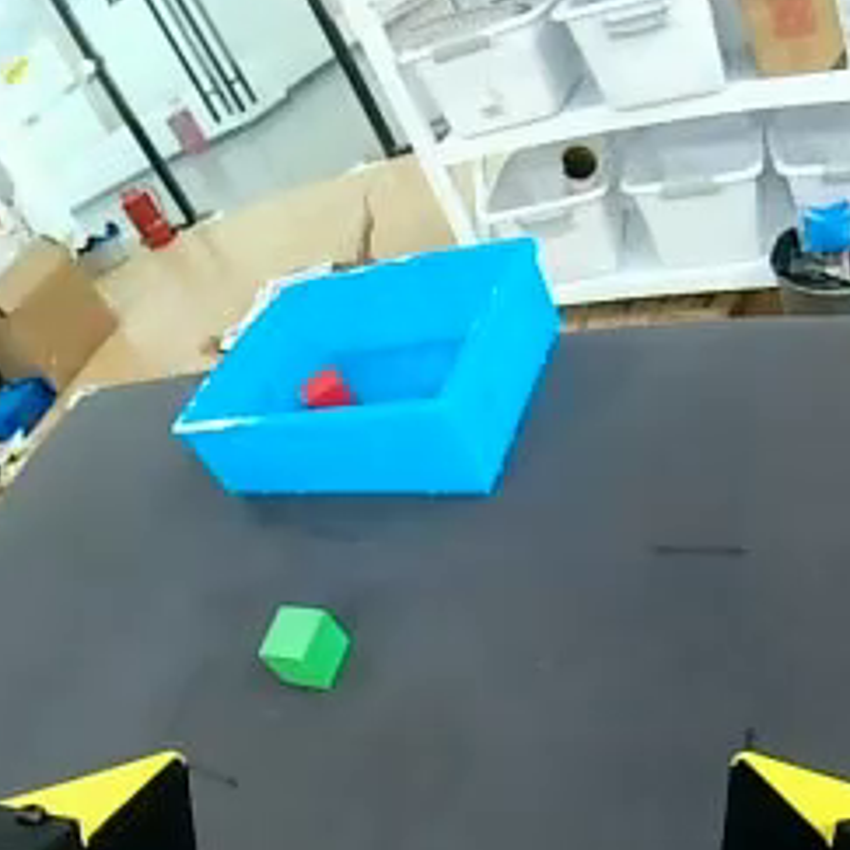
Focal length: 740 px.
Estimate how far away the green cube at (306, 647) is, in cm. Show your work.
True size ≈ 4.5 cm
Edges: (262, 637), (347, 658)
Size in the image = √((347 - 262)² + (658 - 637)²) = 88 px
Distance = focal length · true size / size in the image = 740 · 4.5 / 88 = 37.8 cm
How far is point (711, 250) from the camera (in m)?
1.455
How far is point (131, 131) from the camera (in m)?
3.437
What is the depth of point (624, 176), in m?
1.441
